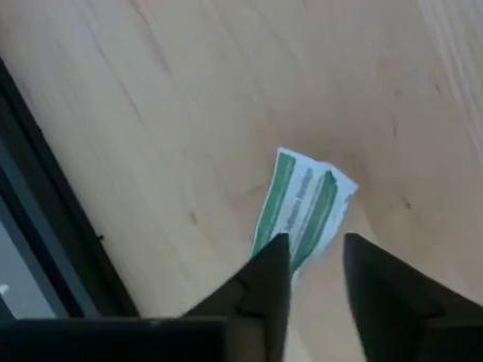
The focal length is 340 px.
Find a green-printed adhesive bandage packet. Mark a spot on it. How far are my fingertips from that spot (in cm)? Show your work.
Where the fingertips would meet: pixel (314, 244), depth ≈ 11.0 cm
Green-printed adhesive bandage packet: pixel (312, 188), depth ≈ 13.2 cm
Forward = object depth - fingertip depth = 13.2 - 11.0 = 2.2 cm
Right of the fingertips ≈ 0.1 cm
Down from the fingertips ≈ -1.8 cm
Total distance = √(forward² + right² + down²) = √(2.2² + 0.1² + (-1.8)²) = 2.8 cm
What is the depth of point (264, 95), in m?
0.131
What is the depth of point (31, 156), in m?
0.138
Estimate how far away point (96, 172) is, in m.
0.144
